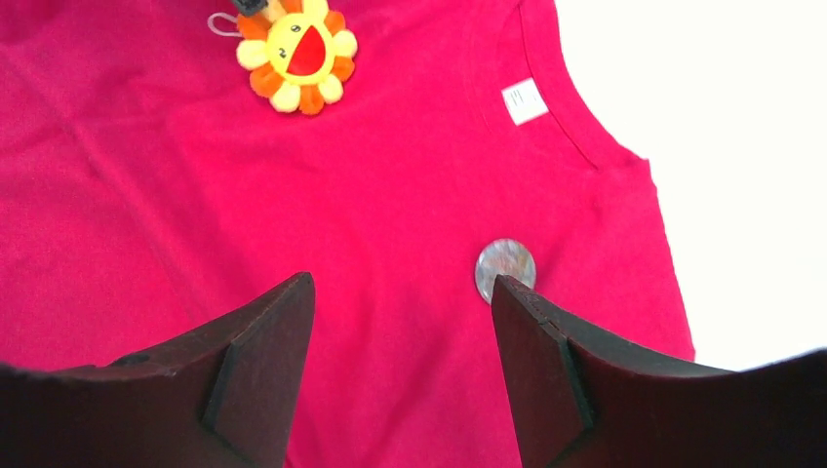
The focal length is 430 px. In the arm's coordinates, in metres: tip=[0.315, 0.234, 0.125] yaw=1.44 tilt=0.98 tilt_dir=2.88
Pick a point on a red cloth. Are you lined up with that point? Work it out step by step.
Red cloth: pixel (181, 194)
Going straight down, the gripper lands at: (370, 279)
Gap right in the image ≈ -0.109 m
Gap up in the image ≈ 0.048 m
Image right, in the arm's axes = (cos(yaw), sin(yaw)) = (cos(1.44), sin(1.44)) = (0.130, 0.991)
Image up, in the arm's axes = (-sin(yaw), cos(yaw)) = (-0.991, 0.130)
Move = gap right × image right + gap up × image up = -0.109 × (0.130, 0.991) + 0.048 × (-0.991, 0.130) = (-0.062, -0.102) m
Goal = tip + move = (0.315, 0.234) + (-0.062, -0.102) = (0.253, 0.132) m
Length of the move = √((-0.062)² + (-0.102)²) = 0.119 m
Lined up (within 0.02 m)? 0.119 ≥ 0.02, so no
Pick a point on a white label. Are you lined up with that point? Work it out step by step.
White label: pixel (527, 106)
Going straight down, the gripper lands at: (370, 279)
Gap right in the image ≈ 0.108 m
Gap up in the image ≈ 0.119 m
Image right, in the arm's axes = (cos(yaw), sin(yaw)) = (cos(1.44), sin(1.44)) = (0.130, 0.991)
Image up, in the arm's axes = (-sin(yaw), cos(yaw)) = (-0.991, 0.130)
Move = gap right × image right + gap up × image up = 0.108 × (0.130, 0.991) + 0.119 × (-0.991, 0.130) = (-0.104, 0.122) m
Goal = tip + move = (0.315, 0.234) + (-0.104, 0.122) = (0.211, 0.356) m
Length of the move = √((-0.104)² + 0.122²) = 0.160 m
Lined up (within 0.02 m)? 0.160 ≥ 0.02, so no
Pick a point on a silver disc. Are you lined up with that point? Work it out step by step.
Silver disc: pixel (506, 258)
Going straight down, the gripper lands at: (370, 279)
Gap right in the image ≈ 0.090 m
Gap up in the image ≈ 0.013 m
Image right, in the arm's axes = (cos(yaw), sin(yaw)) = (cos(1.44), sin(1.44)) = (0.130, 0.991)
Image up, in the arm's axes = (-sin(yaw), cos(yaw)) = (-0.991, 0.130)
Move = gap right × image right + gap up × image up = 0.090 × (0.130, 0.991) + 0.013 × (-0.991, 0.130) = (-0.001, 0.091) m
Goal = tip + move = (0.315, 0.234) + (-0.001, 0.091) = (0.314, 0.325) m
Length of the move = √((-0.001)² + 0.091²) = 0.091 m
Lined up (within 0.02 m)? 0.091 ≥ 0.02, so no
